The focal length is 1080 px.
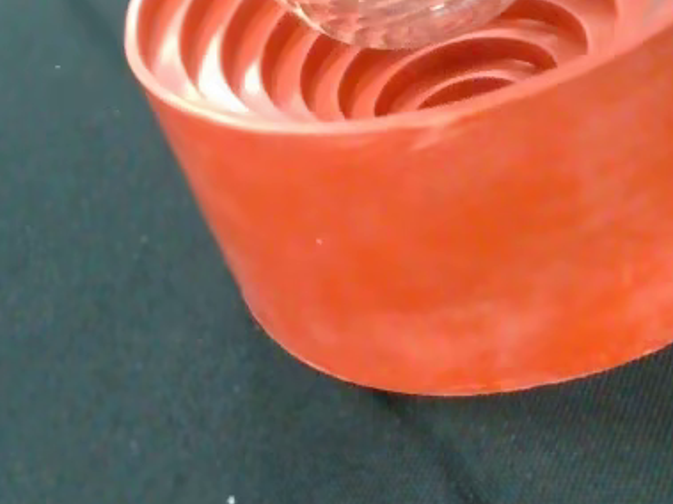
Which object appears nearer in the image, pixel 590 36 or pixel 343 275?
pixel 343 275

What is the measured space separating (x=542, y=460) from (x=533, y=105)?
5.2 centimetres

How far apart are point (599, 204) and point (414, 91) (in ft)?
0.20

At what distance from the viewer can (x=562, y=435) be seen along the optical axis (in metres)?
0.15

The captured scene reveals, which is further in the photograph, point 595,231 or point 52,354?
point 52,354

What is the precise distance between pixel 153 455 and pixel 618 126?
3.38 inches

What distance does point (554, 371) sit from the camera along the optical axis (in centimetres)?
15.4

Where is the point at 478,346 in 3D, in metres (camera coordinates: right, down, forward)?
(0.019, 0.013, 0.150)

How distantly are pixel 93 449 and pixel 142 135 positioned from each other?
81mm

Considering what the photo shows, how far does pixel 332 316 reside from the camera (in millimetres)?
155

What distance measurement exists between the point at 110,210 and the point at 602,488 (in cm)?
11.2

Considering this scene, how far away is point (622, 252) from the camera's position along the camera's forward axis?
5.56 inches

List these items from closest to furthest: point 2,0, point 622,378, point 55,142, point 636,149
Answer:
1. point 636,149
2. point 622,378
3. point 55,142
4. point 2,0

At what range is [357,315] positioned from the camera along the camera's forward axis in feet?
0.50

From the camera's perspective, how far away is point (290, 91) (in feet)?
0.56

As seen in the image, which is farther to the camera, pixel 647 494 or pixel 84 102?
pixel 84 102

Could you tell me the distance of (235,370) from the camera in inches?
6.89

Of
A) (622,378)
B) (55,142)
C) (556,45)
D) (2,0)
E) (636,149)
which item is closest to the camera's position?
(636,149)

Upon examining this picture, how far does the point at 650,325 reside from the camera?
0.498 ft

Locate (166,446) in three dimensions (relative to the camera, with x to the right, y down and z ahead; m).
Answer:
(-0.026, 0.030, 0.168)

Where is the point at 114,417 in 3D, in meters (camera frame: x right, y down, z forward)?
(-0.036, 0.027, 0.175)

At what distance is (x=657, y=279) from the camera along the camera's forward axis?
147 millimetres

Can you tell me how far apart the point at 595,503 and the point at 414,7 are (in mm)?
70
